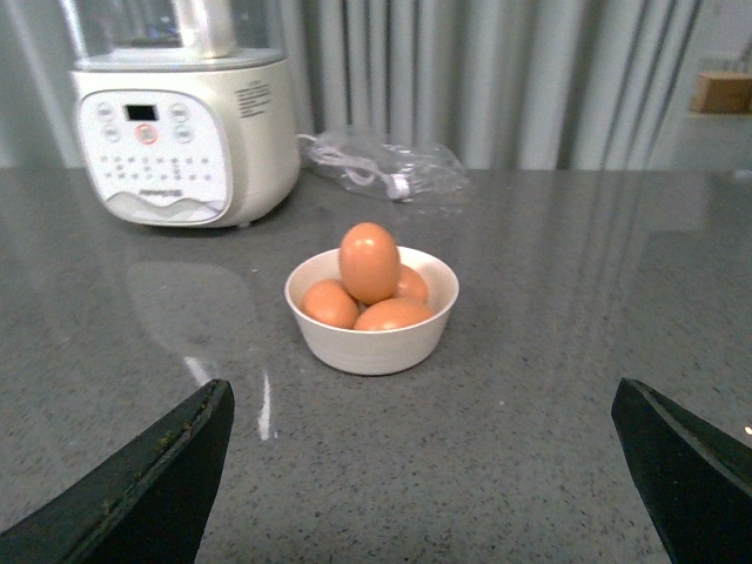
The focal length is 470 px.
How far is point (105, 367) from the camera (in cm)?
32.3
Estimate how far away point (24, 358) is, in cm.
33.2
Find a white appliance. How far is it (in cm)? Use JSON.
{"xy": [186, 118], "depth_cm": 42.7}
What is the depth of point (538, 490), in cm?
23.7
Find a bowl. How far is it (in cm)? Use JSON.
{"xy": [367, 353], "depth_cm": 29.0}
